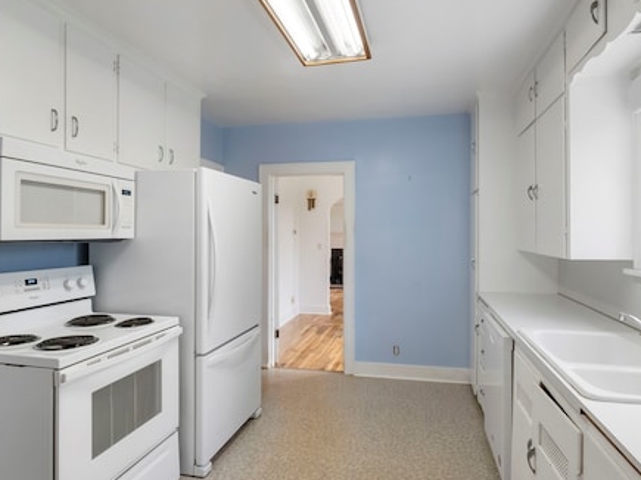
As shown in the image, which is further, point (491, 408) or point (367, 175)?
point (367, 175)

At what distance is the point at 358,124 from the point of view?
12.1ft

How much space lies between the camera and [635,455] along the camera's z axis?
0.83 metres

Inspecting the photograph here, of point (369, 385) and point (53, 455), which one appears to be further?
point (369, 385)

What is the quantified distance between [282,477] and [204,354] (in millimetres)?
806

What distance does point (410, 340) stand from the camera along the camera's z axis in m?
3.63

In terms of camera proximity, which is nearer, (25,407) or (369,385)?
(25,407)

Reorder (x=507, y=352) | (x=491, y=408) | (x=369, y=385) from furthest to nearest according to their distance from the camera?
1. (x=369, y=385)
2. (x=491, y=408)
3. (x=507, y=352)

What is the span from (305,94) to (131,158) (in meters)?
1.38

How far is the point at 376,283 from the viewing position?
3.71m

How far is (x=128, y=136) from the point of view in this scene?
2.32 meters

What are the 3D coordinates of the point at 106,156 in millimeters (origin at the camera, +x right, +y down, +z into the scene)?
(-1173, -462, 2165)

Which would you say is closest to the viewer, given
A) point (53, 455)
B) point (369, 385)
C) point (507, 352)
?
point (53, 455)

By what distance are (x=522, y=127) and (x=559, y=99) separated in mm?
745

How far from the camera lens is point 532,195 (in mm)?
2440

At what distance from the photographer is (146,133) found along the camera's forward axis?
8.10 feet

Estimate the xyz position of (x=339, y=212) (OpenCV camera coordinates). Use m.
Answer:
(0.53, -0.73, 10.27)

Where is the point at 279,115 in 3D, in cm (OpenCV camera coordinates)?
(-38, -116, 359)

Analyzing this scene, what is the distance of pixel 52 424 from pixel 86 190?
1070 millimetres

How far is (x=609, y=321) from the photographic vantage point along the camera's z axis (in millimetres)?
1995

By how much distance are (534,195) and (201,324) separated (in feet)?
7.14

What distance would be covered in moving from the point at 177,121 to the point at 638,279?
2.92 metres

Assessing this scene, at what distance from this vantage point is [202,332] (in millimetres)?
2229
